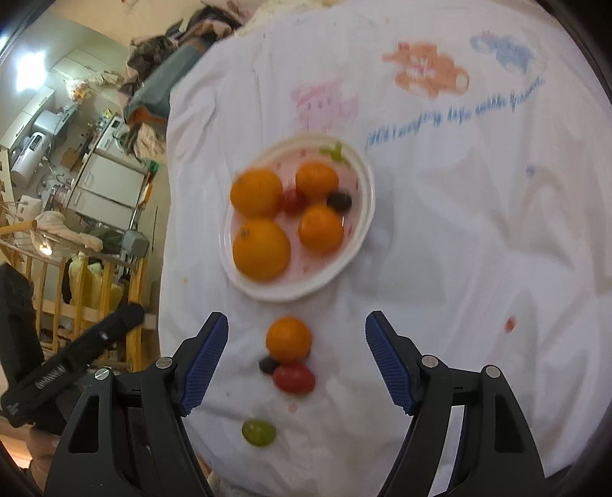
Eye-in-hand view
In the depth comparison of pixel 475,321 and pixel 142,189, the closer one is pixel 475,321.
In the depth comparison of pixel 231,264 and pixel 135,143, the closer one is pixel 231,264.
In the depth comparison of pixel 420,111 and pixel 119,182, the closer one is pixel 420,111.
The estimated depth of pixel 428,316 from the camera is 151 mm.
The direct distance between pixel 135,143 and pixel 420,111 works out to 934 mm.
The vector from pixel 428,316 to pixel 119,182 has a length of 2828 mm.
